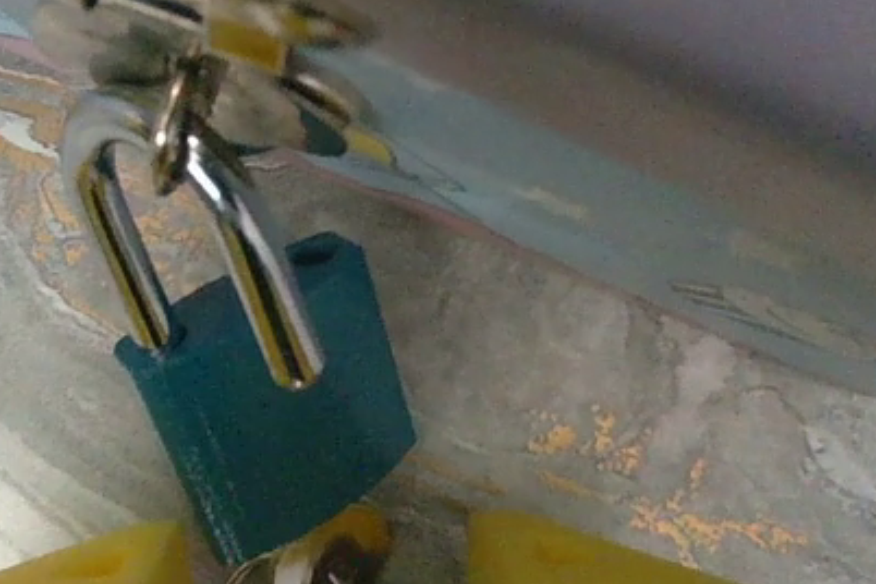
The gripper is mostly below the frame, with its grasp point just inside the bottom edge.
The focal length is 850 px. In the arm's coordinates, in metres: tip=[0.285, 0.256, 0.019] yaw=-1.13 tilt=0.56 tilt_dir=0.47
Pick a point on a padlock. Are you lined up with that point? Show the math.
Padlock: at (280, 441)
Where the gripper would land: (329, 557)
Error right in the picture ≈ -0.004 m
Error up in the picture ≈ 0.014 m
Picture right, in the arm's axes = (cos(yaw), sin(yaw)) = (cos(-1.13), sin(-1.13)) = (0.427, -0.904)
Picture up, in the arm's axes = (-sin(yaw), cos(yaw)) = (0.904, 0.427)
Move = error right × picture right + error up × picture up = -0.004 × (0.427, -0.904) + 0.014 × (0.904, 0.427) = (0.011, 0.010) m
Target = tip + move = (0.285, 0.256) + (0.011, 0.010) = (0.296, 0.266) m
Distance to move = √(0.011² + 0.010²) = 0.015 m
Lined up (within 0.02 m)? 0.015 < 0.02, so yes
